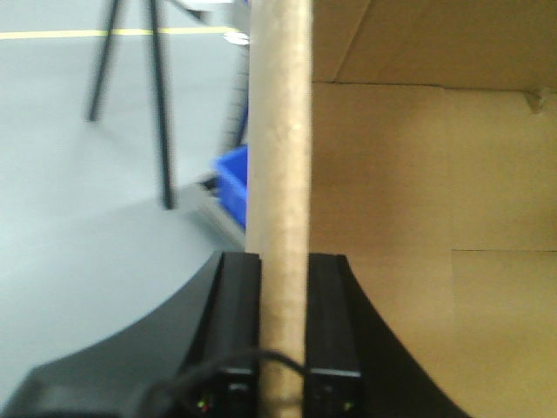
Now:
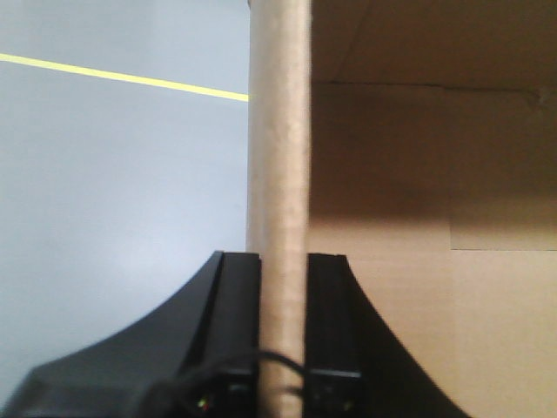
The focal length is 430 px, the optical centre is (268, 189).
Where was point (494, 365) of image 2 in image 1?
[495, 364]
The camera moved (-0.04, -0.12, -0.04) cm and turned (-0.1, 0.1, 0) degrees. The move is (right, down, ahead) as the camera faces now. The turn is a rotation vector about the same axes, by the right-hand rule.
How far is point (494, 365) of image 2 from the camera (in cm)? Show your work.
Same point in image 1: (495, 364)
Lens distortion: small
Without the rotation = (495, 364) rotated by (0.1, -0.1, 0) degrees = (494, 363)
Parallax in y = 363 - 365 = -2 px, too small to triangulate
Depth ~ 30.7 cm
